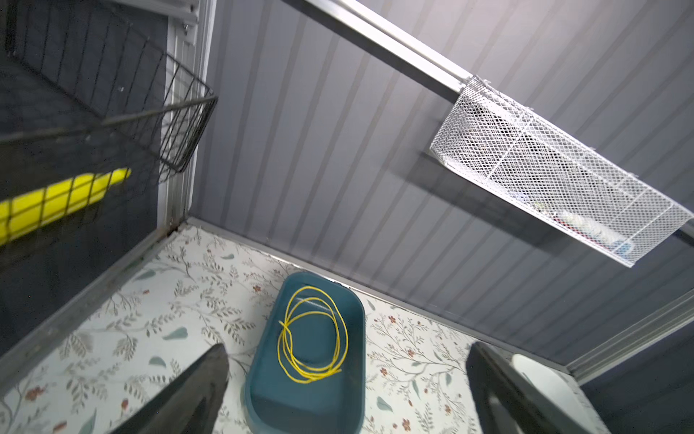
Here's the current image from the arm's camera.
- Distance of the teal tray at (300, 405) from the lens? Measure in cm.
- 35.8 centimetres
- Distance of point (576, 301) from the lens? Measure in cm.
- 63.2 centimetres
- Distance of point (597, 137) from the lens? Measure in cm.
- 43.9 centimetres
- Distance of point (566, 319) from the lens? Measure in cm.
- 66.7 centimetres
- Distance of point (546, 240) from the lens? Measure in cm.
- 55.1 centimetres
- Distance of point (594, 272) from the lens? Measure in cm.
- 58.7 centimetres
